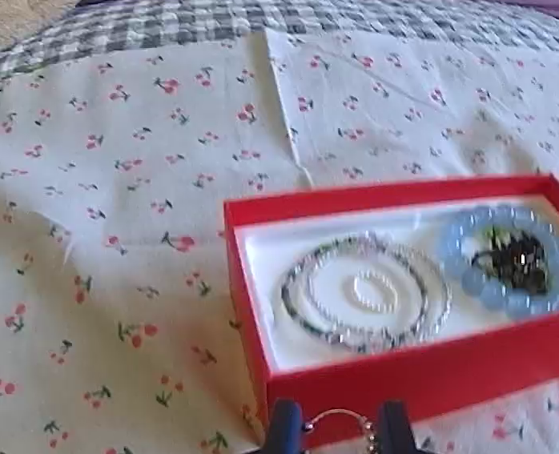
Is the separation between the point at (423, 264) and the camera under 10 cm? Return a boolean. false
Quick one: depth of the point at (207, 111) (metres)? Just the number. 0.347
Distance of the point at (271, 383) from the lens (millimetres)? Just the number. 144
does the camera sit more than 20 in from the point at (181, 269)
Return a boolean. false
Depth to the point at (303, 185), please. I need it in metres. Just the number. 0.292
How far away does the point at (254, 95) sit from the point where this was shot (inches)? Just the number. 13.9
